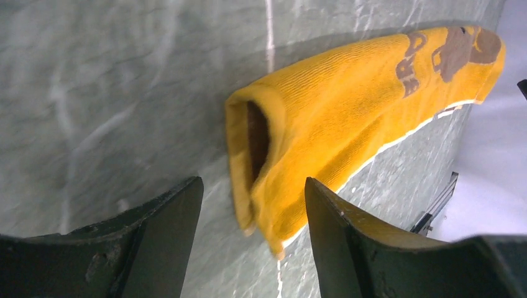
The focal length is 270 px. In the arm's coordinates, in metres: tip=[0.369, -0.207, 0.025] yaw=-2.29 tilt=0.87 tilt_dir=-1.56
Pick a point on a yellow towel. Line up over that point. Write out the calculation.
Yellow towel: at (334, 108)
Where the gripper would land: (230, 170)
Gap right in the image ≈ 0.081 m
Gap up in the image ≈ 0.031 m
Image right, in the arm's axes = (cos(yaw), sin(yaw)) = (cos(-2.29), sin(-2.29)) = (-0.659, -0.752)
Image up, in the arm's axes = (-sin(yaw), cos(yaw)) = (0.752, -0.659)
Move = gap right × image right + gap up × image up = 0.081 × (-0.659, -0.752) + 0.031 × (0.752, -0.659) = (-0.030, -0.081) m
New position = tip + move = (0.369, -0.207) + (-0.030, -0.081) = (0.339, -0.288) m
Length of the move = √((-0.030)² + (-0.081)²) = 0.086 m
Lined up before moving (within 0.02 m)? 0.086 ≥ 0.02, so no
